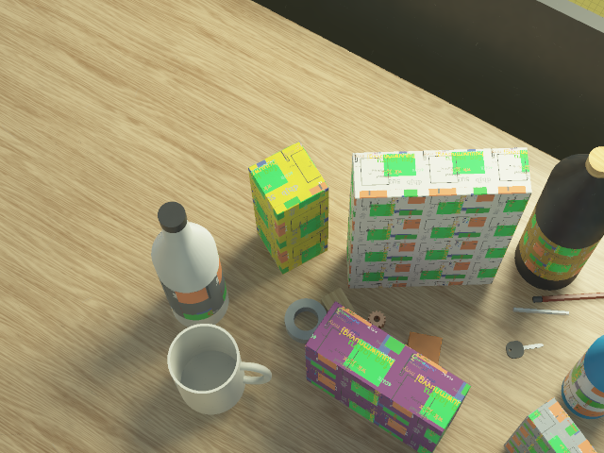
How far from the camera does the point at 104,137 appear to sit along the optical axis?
1559mm

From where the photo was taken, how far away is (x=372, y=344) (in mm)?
1273

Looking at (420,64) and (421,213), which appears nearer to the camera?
(421,213)

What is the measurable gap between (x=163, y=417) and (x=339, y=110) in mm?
490

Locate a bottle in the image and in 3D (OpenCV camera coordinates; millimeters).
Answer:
(189, 268), at (-128, 48, 1265)

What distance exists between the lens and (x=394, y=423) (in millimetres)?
1336

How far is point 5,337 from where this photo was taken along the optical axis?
4.768 feet

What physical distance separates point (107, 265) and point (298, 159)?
338mm

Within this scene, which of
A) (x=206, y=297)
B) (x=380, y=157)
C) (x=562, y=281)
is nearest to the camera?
(x=380, y=157)

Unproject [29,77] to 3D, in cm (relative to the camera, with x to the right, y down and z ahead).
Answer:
(-38.9, -21.3, 159.6)

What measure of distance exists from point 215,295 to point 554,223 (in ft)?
1.36

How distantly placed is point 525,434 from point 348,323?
0.24 m

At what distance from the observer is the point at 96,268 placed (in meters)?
1.49

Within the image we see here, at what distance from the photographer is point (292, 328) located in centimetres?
143.2

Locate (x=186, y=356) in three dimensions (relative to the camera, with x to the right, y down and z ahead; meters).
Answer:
(-0.146, 0.164, 1.408)

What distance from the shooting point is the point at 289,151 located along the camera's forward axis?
4.315 ft

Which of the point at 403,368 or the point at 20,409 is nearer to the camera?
the point at 403,368

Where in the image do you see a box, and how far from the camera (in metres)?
(383,378), 1.258 metres

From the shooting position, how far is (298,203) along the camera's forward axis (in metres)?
1.29
